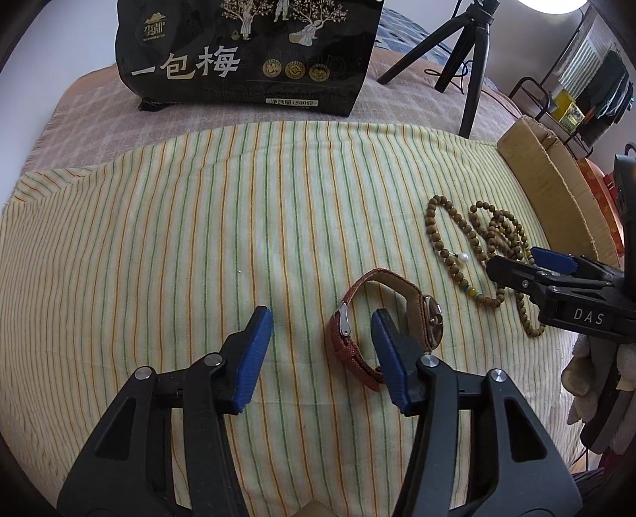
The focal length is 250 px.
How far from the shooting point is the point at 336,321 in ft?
0.38

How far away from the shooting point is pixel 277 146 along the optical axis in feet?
0.55

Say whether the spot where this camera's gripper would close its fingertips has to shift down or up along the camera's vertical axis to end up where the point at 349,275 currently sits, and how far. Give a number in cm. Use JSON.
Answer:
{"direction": "up", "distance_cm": 2.0}

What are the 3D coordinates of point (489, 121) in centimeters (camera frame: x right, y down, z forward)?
(27.3, -20.7, 28.2)

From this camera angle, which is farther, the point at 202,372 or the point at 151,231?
the point at 151,231

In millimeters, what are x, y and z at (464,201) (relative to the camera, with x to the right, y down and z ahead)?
(130, -44, 187)

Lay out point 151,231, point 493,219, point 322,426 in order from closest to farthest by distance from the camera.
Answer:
point 322,426 < point 151,231 < point 493,219

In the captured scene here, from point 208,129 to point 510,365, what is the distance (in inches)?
12.23

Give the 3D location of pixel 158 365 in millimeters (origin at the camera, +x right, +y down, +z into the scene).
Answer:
(-86, 62, 101)

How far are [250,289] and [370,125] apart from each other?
0.560ft

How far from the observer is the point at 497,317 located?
145 mm

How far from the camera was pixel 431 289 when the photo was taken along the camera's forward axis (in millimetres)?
145

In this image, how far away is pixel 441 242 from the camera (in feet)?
0.50

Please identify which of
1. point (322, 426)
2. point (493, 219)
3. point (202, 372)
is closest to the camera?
point (202, 372)

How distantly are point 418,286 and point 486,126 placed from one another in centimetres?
31.2

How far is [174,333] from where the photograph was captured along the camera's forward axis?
0.11 metres

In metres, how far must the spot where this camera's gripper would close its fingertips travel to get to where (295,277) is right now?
0.02

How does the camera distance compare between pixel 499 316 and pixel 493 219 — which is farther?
pixel 493 219

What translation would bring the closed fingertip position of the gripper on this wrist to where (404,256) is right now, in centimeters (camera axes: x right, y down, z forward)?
(5.6, -3.1, 2.1)

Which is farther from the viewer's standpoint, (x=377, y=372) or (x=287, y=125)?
(x=287, y=125)

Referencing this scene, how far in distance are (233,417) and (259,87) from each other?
0.24 metres

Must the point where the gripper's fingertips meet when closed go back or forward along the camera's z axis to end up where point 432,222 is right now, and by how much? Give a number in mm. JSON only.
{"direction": "forward", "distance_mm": 31}

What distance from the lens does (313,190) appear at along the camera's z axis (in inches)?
6.27

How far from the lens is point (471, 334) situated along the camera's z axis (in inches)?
5.39

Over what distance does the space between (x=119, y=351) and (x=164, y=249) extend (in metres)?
0.07

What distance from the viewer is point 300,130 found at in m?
0.18

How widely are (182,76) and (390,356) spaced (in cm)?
25.2
